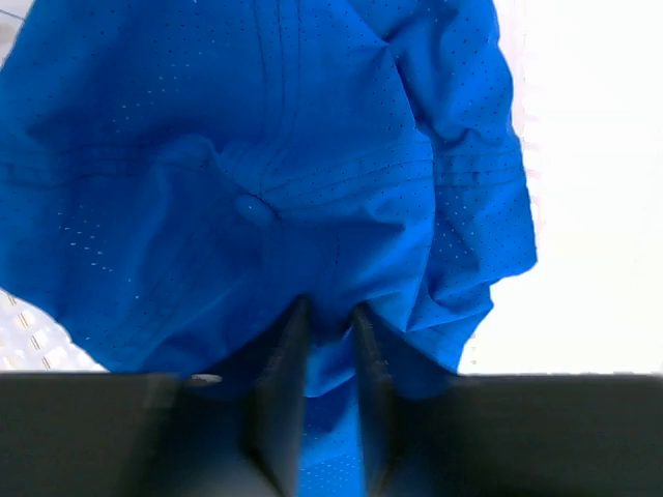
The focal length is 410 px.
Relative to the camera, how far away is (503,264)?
148 mm

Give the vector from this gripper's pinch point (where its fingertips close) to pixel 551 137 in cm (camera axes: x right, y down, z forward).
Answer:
(9.4, -6.7, 2.2)

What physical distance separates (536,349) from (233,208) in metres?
0.18

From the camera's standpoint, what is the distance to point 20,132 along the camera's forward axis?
11.8cm

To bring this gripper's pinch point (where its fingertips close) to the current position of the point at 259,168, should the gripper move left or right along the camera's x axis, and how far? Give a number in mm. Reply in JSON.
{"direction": "left", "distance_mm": 22}

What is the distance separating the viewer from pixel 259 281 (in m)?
0.14

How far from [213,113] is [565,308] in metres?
0.20

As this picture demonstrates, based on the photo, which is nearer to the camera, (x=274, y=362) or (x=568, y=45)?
(x=274, y=362)

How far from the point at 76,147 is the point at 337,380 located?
118mm

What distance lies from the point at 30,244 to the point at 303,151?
93mm

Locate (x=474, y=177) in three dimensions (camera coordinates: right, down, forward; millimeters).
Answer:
(48, -26, 137)

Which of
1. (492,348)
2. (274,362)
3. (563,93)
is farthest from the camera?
(492,348)

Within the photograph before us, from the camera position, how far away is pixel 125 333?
0.463 ft

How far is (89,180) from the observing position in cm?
13.5

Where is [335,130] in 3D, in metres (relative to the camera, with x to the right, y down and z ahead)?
(0.000, -0.039, 0.128)

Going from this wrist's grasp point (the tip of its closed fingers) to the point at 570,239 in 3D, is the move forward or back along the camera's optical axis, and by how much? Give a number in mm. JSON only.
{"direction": "forward", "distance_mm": 45}

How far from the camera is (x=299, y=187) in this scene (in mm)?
127

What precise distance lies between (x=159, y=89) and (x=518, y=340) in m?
0.21

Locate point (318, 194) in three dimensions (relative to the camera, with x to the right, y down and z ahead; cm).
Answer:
(-0.5, -1.9, 12.7)

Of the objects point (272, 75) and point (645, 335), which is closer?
point (272, 75)

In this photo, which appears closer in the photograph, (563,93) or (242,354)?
(242,354)

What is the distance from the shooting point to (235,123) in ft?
0.43

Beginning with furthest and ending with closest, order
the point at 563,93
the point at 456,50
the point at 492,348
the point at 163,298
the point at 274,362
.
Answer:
the point at 492,348 → the point at 563,93 → the point at 163,298 → the point at 456,50 → the point at 274,362

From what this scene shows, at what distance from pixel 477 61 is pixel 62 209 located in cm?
14.1

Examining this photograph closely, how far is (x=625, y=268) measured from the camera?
204 millimetres

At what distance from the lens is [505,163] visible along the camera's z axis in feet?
0.45

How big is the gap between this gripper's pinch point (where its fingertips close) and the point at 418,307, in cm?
3.3
